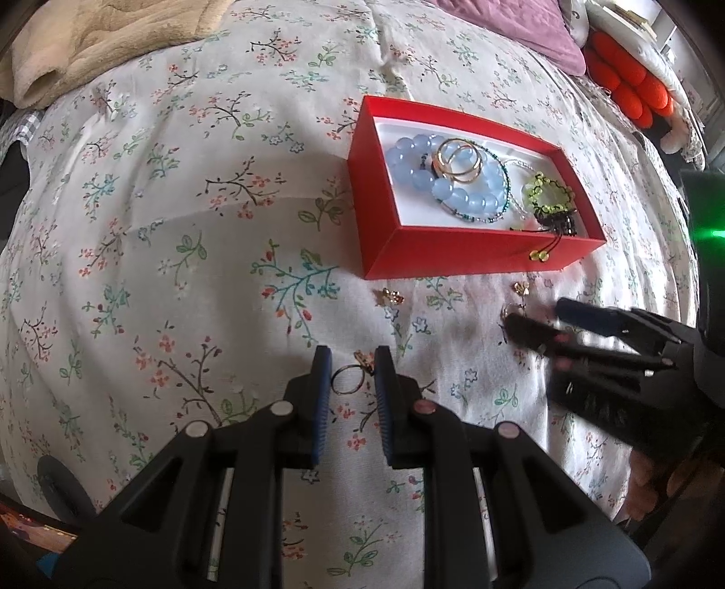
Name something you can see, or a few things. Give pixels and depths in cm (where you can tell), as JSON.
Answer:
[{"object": "floral bedspread", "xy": [159, 236], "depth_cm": 14.5}, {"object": "thin ring", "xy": [347, 379]}]

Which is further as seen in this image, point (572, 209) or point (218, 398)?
point (572, 209)

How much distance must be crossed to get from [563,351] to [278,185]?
183 mm

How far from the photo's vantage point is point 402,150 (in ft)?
0.464

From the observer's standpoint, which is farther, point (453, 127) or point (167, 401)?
point (453, 127)

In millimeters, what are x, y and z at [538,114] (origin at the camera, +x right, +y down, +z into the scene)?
(256, -234, 261)

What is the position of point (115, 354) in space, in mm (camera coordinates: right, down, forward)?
(-142, 41, 121)

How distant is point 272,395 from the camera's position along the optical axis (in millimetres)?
127

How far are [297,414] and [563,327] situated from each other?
0.206 meters

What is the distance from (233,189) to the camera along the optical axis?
0.156m

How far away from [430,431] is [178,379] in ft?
0.417

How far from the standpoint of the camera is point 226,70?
204 mm

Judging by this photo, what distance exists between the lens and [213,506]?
4.7 centimetres

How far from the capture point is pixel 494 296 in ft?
0.561

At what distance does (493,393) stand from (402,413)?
0.108 metres

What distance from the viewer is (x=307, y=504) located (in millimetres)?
110

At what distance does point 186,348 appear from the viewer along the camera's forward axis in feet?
0.426

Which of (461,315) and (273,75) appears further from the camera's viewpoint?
(273,75)
